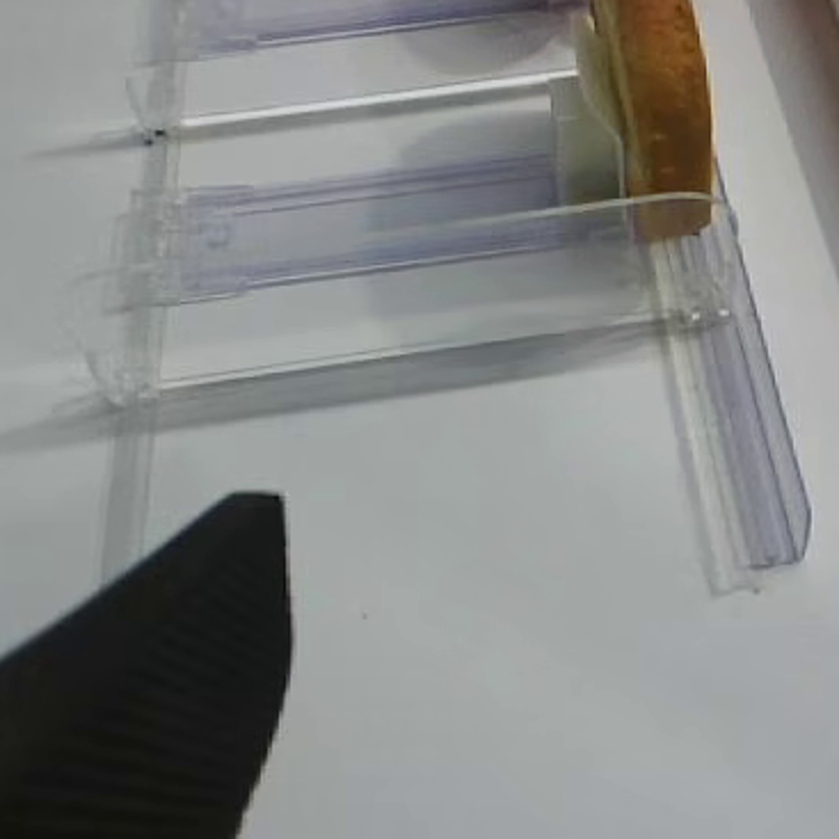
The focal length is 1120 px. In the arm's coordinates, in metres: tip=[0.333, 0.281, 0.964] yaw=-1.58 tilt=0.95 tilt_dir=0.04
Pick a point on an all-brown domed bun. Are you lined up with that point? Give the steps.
All-brown domed bun: pixel (645, 44)
Going straight down, the gripper lands at: (615, 822)
Gap right in the picture: about 0.015 m
Gap up in the picture: about 0.160 m
Picture right, in the arm's axes = (cos(yaw), sin(yaw)) = (cos(-1.58), sin(-1.58)) = (-0.009, -1.000)
Picture up, in the arm's axes = (-sin(yaw), cos(yaw)) = (1.000, -0.009)
Move = gap right * picture right + gap up * picture up = 0.015 * (-0.009, -1.000) + 0.160 * (1.000, -0.009) = (0.160, -0.016) m
Target = tip + move = (0.333, 0.281) + (0.160, -0.016) = (0.493, 0.265) m
Length of the move = sqrt(0.160^2 + (-0.016)^2) = 0.161 m
Lined up (within 0.02 m)? 0.161 >= 0.02, so no
